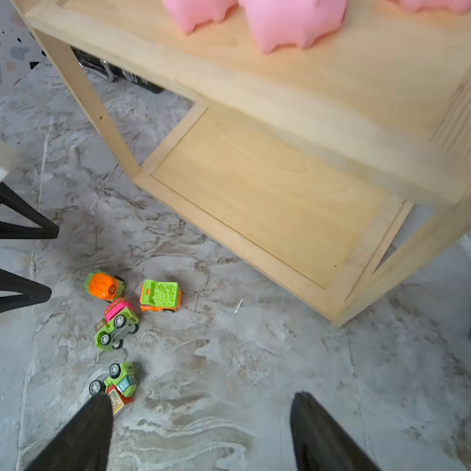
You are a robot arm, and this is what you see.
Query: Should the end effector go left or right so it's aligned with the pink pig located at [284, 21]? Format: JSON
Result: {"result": "right"}
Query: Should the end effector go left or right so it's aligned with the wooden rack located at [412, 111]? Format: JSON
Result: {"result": "right"}
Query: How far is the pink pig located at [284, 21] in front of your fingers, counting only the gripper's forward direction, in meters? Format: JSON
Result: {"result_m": 0.095}
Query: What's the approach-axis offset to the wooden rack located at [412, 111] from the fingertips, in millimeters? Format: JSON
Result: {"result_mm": 60}
